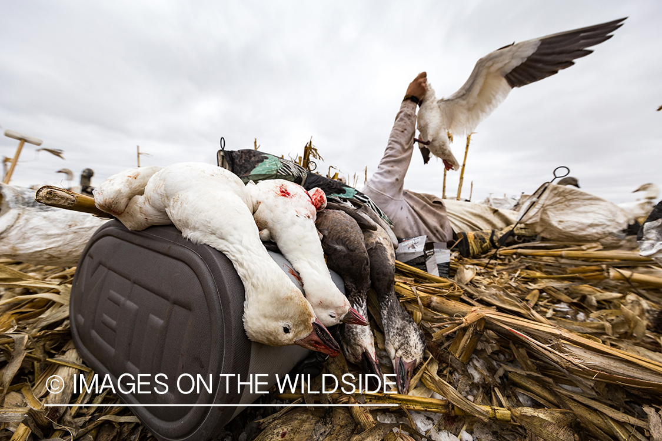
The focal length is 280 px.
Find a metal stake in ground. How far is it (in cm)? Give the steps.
Location: (528, 207)
Edges: (483, 267), (564, 165)
Size in pixels = sqrt((564 - 483)**2 + (267 - 165)**2) = 130 px
True size ~ 50.0 cm
Distance from the camera = focal length * true size / size in pixels = 280 * 50.0 / 130 = 107.7 cm
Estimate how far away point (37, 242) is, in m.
0.619
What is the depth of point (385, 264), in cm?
62.4
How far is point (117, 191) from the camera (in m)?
0.456
